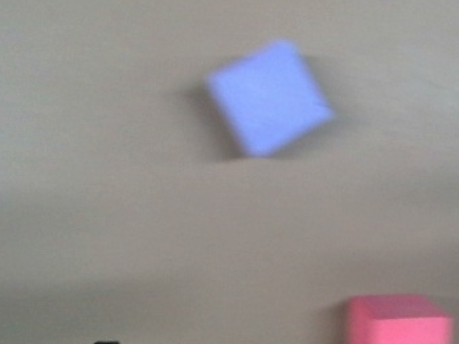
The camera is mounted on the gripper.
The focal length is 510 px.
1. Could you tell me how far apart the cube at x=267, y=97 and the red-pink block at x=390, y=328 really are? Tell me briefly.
distance from the cube at x=267, y=97 to the red-pink block at x=390, y=328 is roughly 0.193 metres
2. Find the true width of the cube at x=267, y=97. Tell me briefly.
A gripper closing on the cube at x=267, y=97 needs an opening of about 0.067 metres.
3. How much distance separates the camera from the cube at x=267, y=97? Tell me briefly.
From where the picture was taken, the cube at x=267, y=97 is about 0.355 metres away.
